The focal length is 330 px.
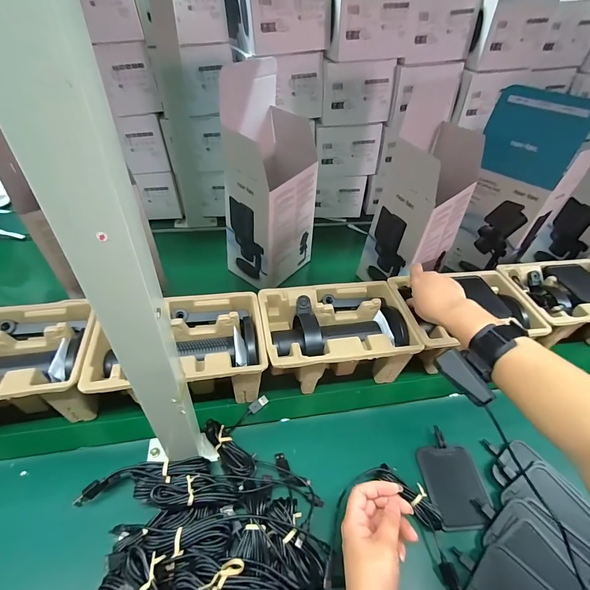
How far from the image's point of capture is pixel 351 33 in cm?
59.2

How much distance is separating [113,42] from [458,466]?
857 millimetres

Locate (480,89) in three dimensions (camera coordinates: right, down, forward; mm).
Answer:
(395, -438, 706)

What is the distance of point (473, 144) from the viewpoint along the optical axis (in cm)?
56.7

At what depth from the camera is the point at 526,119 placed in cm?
56.3

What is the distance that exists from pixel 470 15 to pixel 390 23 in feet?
0.594

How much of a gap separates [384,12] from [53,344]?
76.3cm

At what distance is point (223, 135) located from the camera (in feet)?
1.645

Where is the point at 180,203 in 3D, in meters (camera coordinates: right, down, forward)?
(-0.265, -0.213, 0.772)

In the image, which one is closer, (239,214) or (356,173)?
(239,214)

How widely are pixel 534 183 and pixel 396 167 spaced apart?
261mm

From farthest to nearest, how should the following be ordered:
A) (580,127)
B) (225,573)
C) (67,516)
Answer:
(580,127), (67,516), (225,573)

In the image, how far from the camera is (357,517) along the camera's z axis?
0.337m

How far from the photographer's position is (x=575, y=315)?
21.91 inches

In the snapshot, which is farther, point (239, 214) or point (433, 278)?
point (239, 214)

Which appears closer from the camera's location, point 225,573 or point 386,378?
point 225,573

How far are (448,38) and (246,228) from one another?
55.6 centimetres

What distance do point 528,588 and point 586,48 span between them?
1011 millimetres

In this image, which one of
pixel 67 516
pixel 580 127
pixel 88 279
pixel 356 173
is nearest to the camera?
pixel 88 279

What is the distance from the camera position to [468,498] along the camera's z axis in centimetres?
42.4

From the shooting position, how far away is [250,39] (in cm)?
58.6

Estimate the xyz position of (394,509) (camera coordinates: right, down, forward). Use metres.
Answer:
(0.105, 0.228, 0.352)

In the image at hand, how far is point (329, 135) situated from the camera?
720 millimetres
